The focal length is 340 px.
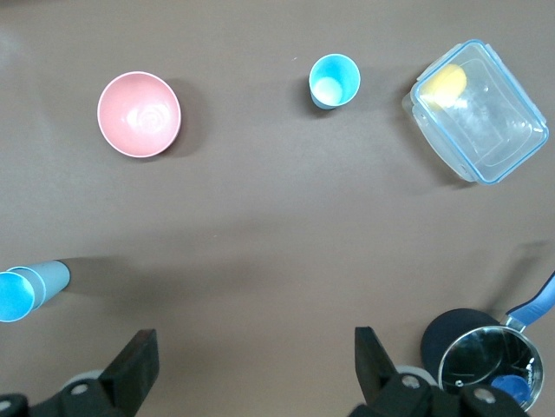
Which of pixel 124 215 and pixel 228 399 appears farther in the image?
pixel 228 399

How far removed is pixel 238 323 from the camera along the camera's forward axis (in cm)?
62.6

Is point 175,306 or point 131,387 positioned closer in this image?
point 131,387

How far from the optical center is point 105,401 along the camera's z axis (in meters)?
0.10

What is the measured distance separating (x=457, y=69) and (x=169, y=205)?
0.53m

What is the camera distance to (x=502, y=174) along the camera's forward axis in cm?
52.5

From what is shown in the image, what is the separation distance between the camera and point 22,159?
1.946ft

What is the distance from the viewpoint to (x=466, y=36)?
0.57 meters

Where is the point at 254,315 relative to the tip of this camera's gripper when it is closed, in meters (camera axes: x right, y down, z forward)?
(-0.036, 0.137, 0.460)

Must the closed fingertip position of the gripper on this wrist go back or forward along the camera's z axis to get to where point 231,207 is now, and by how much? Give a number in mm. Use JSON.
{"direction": "forward", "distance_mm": 437}

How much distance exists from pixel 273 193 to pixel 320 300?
21.5cm

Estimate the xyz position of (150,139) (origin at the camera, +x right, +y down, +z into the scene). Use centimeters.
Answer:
(-22.3, -12.2, 57.8)

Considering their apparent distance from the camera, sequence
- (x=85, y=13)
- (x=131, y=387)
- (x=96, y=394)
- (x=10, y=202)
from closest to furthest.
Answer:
1. (x=96, y=394)
2. (x=131, y=387)
3. (x=85, y=13)
4. (x=10, y=202)

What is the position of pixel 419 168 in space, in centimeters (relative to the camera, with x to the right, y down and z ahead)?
(24.8, -7.4, 59.3)

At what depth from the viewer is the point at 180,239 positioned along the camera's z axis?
0.61 m

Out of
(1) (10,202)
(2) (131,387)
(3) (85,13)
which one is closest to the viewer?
(2) (131,387)

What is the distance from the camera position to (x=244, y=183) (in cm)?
59.7

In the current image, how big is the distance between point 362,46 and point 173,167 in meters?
0.39

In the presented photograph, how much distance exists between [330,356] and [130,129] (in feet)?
1.80

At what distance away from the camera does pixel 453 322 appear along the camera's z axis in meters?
0.59

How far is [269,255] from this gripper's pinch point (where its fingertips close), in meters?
0.45

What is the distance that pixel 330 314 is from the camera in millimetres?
624

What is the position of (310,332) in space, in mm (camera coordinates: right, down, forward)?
(59, 229, 628)

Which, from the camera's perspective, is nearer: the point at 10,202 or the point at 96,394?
the point at 96,394

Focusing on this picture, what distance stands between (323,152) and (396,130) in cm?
13.4

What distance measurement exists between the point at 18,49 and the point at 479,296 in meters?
0.93

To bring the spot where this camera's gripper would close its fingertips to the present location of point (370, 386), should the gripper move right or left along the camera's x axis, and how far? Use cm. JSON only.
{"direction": "right", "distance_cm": 4.4}
